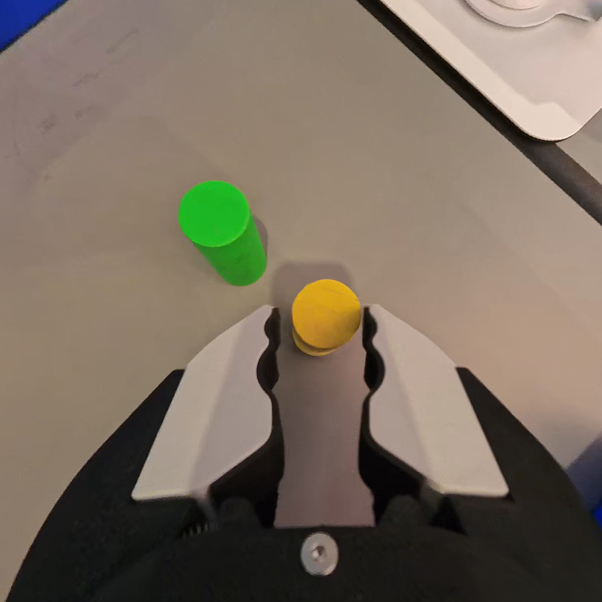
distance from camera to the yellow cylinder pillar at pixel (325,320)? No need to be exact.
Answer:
14 centimetres
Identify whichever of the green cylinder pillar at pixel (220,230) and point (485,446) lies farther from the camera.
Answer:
The green cylinder pillar at pixel (220,230)
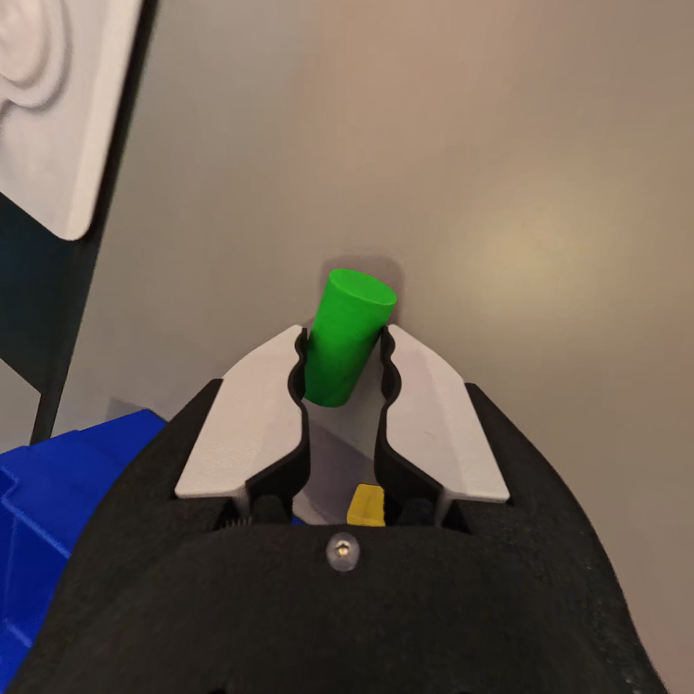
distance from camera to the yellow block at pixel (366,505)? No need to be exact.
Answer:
18 centimetres
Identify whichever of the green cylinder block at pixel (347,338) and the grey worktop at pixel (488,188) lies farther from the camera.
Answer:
The grey worktop
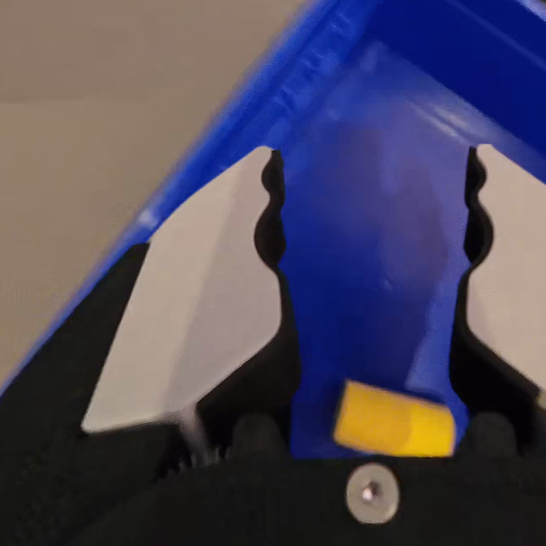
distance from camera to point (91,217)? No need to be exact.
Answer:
30 centimetres
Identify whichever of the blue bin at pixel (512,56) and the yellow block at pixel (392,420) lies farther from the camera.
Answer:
The yellow block
